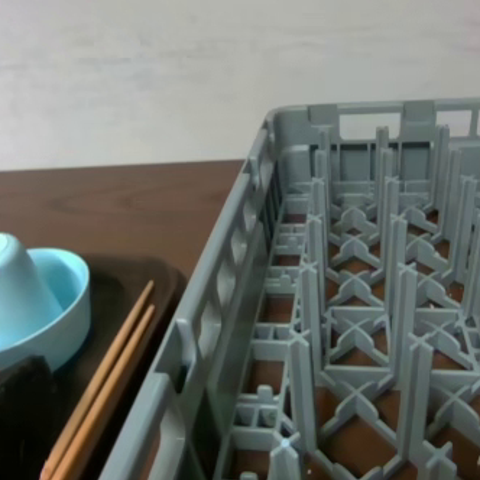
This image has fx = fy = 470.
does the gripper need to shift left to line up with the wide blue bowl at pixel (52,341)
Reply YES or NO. YES
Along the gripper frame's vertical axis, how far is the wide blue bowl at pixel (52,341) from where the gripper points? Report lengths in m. down 0.129 m
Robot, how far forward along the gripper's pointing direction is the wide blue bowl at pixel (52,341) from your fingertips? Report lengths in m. approx. 0.177 m
